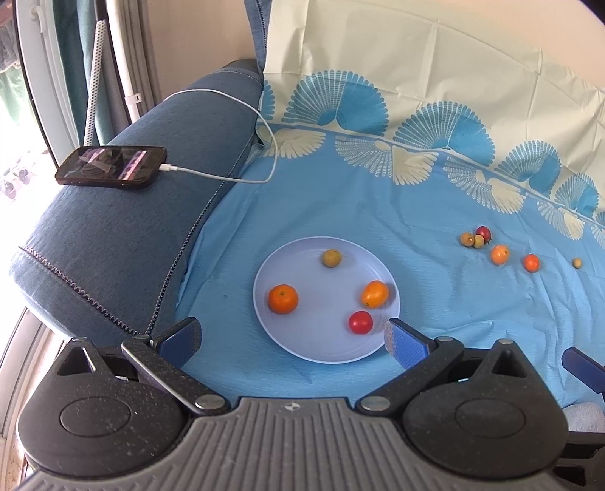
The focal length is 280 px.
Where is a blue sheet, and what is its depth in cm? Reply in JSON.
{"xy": [452, 292], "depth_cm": 38.8}
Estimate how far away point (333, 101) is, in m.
0.590
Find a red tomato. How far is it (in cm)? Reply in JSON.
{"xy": [360, 323], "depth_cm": 33.1}
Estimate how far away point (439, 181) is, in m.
0.570
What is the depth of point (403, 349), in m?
0.113
